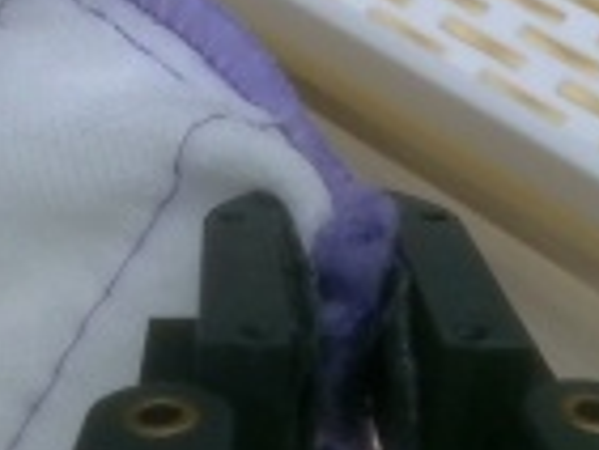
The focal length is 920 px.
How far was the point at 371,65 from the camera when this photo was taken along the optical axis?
20.7 cm

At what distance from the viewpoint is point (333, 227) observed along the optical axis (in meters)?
0.095

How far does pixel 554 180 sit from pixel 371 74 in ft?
0.152

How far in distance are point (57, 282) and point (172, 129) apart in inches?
1.01

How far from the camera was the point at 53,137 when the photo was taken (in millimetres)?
109

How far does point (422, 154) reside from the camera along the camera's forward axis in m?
0.215

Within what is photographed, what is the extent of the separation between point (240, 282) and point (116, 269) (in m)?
0.031

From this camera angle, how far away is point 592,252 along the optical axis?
0.200 metres

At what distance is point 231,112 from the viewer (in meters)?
0.107

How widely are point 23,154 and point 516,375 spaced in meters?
0.065

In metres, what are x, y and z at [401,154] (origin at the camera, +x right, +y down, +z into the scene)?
(0.023, -0.016, 0.216)

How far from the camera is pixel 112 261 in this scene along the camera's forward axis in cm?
10.9

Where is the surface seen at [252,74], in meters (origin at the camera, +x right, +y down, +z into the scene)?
(-0.006, -0.018, 0.110)

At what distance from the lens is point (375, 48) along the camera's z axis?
203 millimetres

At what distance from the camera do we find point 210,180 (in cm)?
10.2

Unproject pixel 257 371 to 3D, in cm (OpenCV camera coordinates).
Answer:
(-0.4, 1.2, 7.4)

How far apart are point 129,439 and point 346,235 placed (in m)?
0.036
